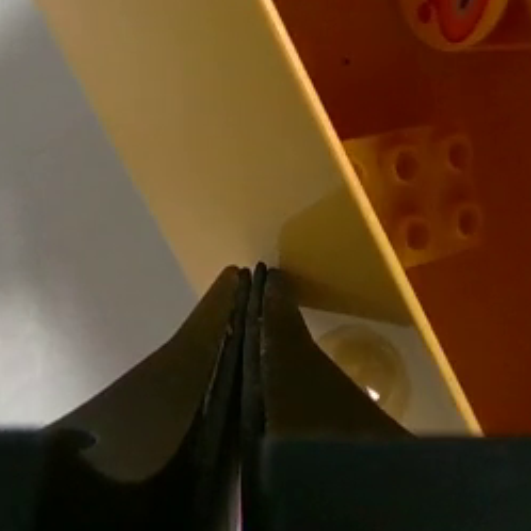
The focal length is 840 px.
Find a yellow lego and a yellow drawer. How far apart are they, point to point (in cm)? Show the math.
Yellow lego: pixel (436, 188), depth ≈ 20.3 cm
Yellow drawer: pixel (135, 30), depth ≈ 13.8 cm
Difference in the image plane ≈ 6.6 cm
Depth difference = 20.3 − 13.8 = 6.5 cm
Total distance = √(difference in the image plane² + depth difference²) = √(6.6² + 6.5²) = 9.3 cm
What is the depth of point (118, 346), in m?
0.28
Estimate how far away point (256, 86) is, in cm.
11.8
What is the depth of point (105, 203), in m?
0.28
